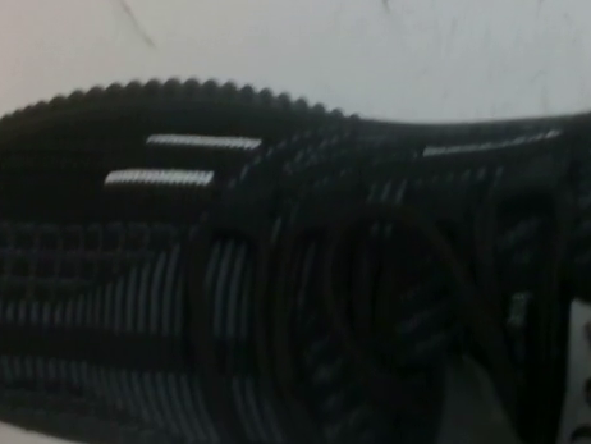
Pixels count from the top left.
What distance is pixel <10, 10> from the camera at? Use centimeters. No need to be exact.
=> 21 centimeters
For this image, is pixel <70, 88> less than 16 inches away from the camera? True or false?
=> true
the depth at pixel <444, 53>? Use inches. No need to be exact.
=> 8 inches
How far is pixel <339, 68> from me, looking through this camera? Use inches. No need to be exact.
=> 8 inches
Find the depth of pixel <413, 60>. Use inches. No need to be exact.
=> 8 inches
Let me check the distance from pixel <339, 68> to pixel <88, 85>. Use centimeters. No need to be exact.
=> 7 centimeters
